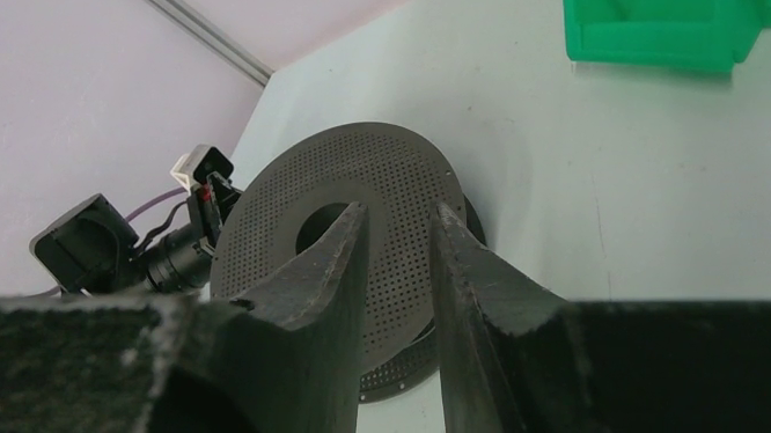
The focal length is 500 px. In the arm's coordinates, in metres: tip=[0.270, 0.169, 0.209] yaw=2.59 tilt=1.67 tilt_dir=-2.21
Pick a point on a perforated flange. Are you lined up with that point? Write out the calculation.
Perforated flange: pixel (369, 163)
Spot straight below the gripper: (660, 398)
Gap right in the image ~ -0.125 m
Gap up in the image ~ 0.188 m
Image right, in the arm's axes = (cos(yaw), sin(yaw)) = (cos(2.59), sin(2.59)) = (-0.852, 0.524)
Image up, in the arm's axes = (-sin(yaw), cos(yaw)) = (-0.524, -0.852)
Move = gap right * image right + gap up * image up = -0.125 * (-0.852, 0.524) + 0.188 * (-0.524, -0.852) = (0.008, -0.226) m
New position = tip + move = (0.270, 0.169) + (0.008, -0.226) = (0.278, -0.057) m
Length of the move = sqrt(0.008**2 + (-0.226)**2) = 0.226 m
Lined up (within 0.02 m)? 0.226 >= 0.02, so no
